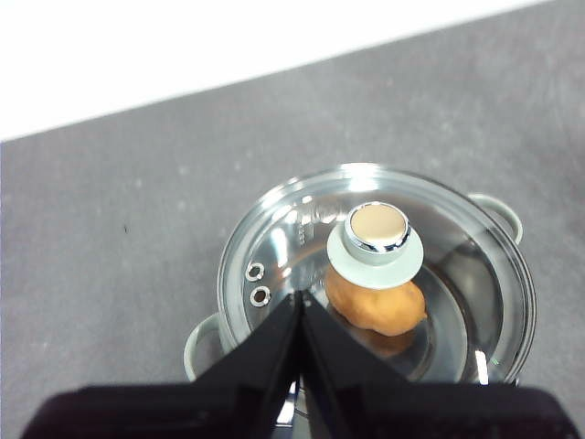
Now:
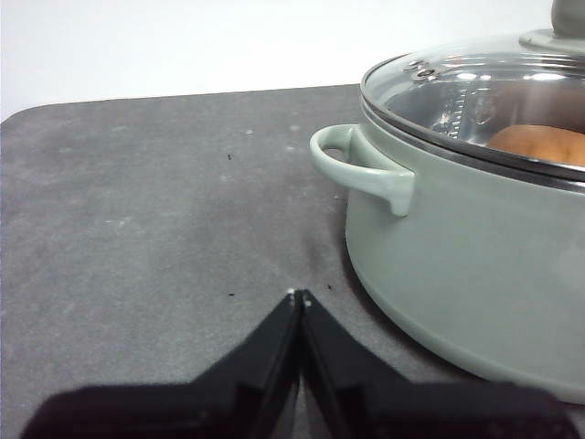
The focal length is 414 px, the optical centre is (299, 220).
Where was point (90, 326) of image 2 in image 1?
out of view
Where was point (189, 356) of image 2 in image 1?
out of view
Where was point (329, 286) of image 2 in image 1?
hidden
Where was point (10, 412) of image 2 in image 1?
out of view
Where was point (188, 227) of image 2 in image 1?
[104, 337]
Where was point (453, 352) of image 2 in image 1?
out of view
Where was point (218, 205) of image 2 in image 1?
[125, 302]
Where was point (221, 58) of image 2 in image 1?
[91, 84]
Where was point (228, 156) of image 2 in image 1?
[125, 229]
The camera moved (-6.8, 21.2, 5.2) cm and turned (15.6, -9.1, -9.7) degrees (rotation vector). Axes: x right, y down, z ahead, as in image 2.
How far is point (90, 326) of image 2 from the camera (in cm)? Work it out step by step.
Same point in image 1: out of view, so can't triangulate
Depth by eye ≈ 28.5 cm
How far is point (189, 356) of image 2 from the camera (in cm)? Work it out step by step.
Same point in image 1: out of view, so can't triangulate
Depth by eye ≈ 26.3 cm
